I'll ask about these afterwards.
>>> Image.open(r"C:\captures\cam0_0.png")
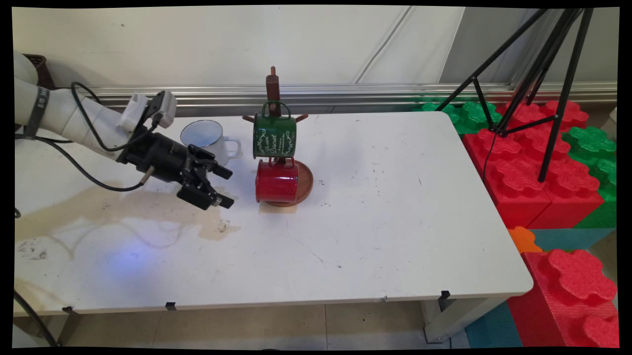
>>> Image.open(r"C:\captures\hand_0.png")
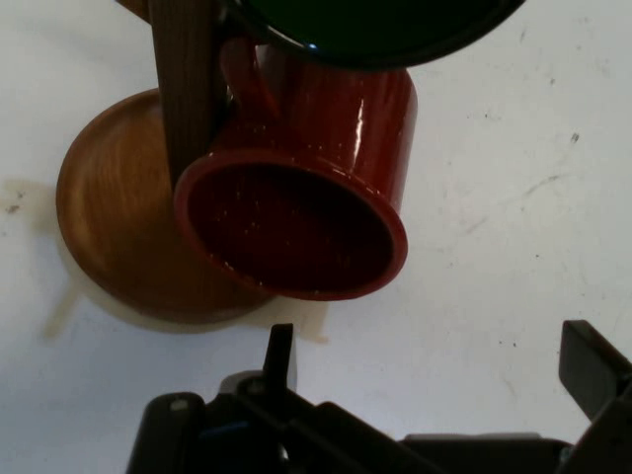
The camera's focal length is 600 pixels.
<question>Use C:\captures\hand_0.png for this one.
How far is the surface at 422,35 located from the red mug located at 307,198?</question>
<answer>Roughly 15.2 cm</answer>
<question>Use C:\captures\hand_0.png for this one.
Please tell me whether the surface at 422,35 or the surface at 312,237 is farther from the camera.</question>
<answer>The surface at 312,237</answer>
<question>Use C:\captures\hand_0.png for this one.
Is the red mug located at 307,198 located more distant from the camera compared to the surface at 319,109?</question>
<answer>Yes</answer>
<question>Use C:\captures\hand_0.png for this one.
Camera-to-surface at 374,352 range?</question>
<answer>Roughly 31.9 cm</answer>
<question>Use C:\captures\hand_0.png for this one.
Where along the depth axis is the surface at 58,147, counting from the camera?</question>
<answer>Roughly 35.2 cm</answer>
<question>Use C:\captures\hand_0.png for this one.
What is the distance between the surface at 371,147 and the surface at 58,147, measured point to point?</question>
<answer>Roughly 20.9 cm</answer>
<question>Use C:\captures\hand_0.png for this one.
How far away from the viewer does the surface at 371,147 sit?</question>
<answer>Roughly 23.4 cm</answer>
